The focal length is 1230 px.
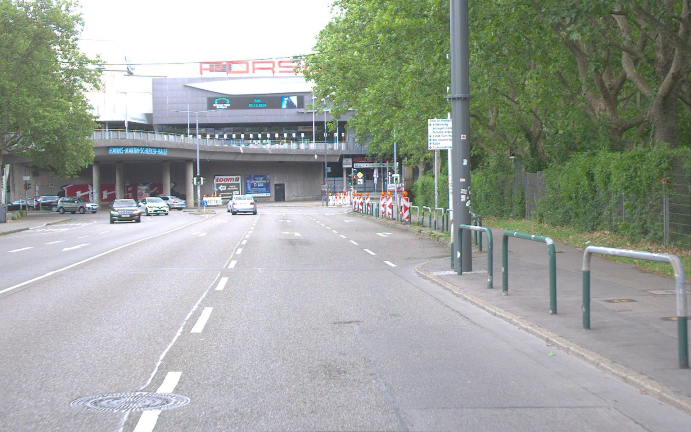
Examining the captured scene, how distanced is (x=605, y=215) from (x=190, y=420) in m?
28.2

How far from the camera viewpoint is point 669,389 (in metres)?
9.23

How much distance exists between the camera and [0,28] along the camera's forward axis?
250 feet

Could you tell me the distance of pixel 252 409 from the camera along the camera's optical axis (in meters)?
8.84

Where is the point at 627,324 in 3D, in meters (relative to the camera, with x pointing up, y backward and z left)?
(-1.22, -13.42, -3.10)

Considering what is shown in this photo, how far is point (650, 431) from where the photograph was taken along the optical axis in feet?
26.5

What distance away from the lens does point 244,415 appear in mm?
8582

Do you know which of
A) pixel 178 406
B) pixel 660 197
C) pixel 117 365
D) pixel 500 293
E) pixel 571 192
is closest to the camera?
pixel 178 406

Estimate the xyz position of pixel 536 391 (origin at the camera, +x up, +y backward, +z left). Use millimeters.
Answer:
(-1402, -9659, -1513)

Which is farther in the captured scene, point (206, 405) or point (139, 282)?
point (139, 282)

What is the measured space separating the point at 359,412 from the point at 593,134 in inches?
1110

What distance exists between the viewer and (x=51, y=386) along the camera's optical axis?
9.85 metres

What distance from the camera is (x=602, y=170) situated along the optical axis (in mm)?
34806

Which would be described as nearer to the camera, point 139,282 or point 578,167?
point 139,282

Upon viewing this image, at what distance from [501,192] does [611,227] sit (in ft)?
77.3

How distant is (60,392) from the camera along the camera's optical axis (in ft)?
31.8

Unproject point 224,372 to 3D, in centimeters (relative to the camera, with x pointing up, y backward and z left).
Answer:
(-138, -1066, 103)

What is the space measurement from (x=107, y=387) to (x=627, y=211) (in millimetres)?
24101

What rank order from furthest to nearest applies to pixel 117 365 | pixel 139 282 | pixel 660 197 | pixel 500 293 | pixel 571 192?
pixel 571 192, pixel 660 197, pixel 139 282, pixel 500 293, pixel 117 365

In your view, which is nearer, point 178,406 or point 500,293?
point 178,406

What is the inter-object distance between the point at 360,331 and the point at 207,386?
4.25 meters

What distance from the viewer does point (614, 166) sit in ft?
108

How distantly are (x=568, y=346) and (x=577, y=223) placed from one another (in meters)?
30.0
